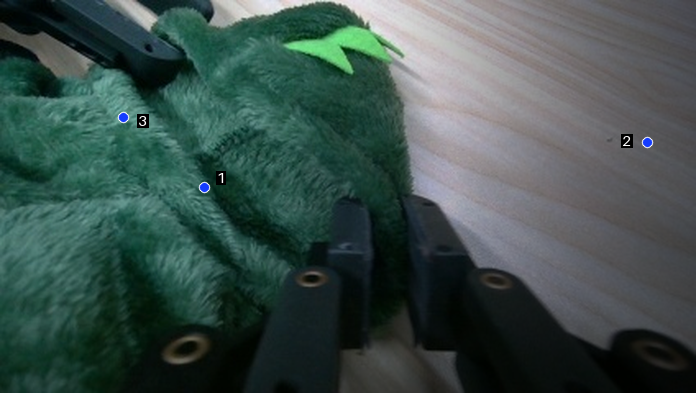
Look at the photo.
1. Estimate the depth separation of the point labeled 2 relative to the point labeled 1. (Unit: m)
0.040 m.
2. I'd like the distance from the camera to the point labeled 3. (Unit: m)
0.088 m.
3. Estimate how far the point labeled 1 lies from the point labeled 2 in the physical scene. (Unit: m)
0.144 m.
